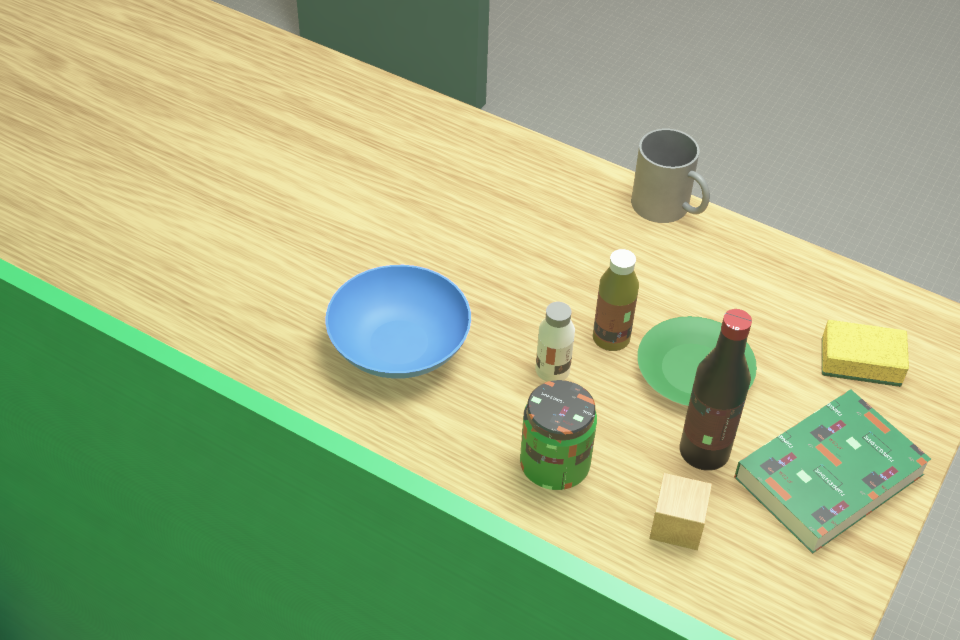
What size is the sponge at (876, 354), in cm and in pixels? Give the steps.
Physical size ≈ 10.5 cm
Edges: (821, 347), (908, 359)
Apparent size = √((908 - 821)² + (359 - 347)²) = 88 px
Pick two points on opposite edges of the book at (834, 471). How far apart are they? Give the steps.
Physical size ≈ 13.1 cm
Edges: (799, 422), (866, 515)
Apparent size = √((866 - 799)² + (515 - 422)²) = 115 px
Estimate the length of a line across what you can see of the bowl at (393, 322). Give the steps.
Physical size ≈ 17.7 cm
Edges: (326, 322), (470, 322)
Apparent size = 470 - 326 = 144 px
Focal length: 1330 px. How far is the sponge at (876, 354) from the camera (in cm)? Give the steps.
Distance = focal length · physical size / apparent size = 1330 · 10.5 / 88 = 158.7 cm
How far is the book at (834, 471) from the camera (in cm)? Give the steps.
Distance = focal length · physical size / apparent size = 1330 · 13.1 / 115 = 151.5 cm
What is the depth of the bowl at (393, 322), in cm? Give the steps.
Distance = focal length · physical size / apparent size = 1330 · 17.7 / 144 = 163.5 cm
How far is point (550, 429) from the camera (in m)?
1.45
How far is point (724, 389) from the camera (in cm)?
144.6
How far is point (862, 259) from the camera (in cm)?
309.1
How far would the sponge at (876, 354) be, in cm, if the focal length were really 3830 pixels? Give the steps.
Distance = focal length · physical size / apparent size = 3830 · 10.5 / 88 = 457.0 cm
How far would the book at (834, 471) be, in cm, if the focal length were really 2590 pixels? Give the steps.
Distance = focal length · physical size / apparent size = 2590 · 13.1 / 115 = 295.0 cm
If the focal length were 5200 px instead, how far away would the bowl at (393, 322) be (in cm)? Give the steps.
Distance = focal length · physical size / apparent size = 5200 · 17.7 / 144 = 639.2 cm
